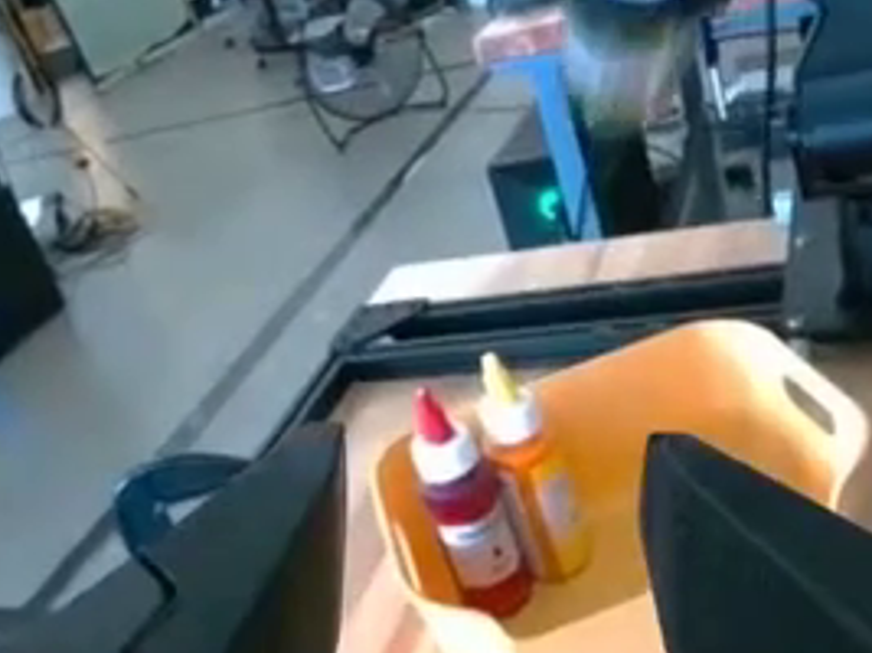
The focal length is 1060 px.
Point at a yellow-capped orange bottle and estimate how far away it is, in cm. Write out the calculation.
Position in the image: (524, 452)
Edge pixels: (487, 354), (571, 574)
Apparent span = √((571 − 487)² + (574 − 354)²) = 235 px
True span ≈ 11.4 cm
Depth = focal length × true span / apparent span = 1060 × 11.4 / 235 = 51.4 cm
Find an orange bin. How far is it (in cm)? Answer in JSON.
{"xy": [713, 383], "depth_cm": 53.5}
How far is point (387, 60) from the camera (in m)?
4.932
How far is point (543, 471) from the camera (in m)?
0.490
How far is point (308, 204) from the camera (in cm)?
393.0
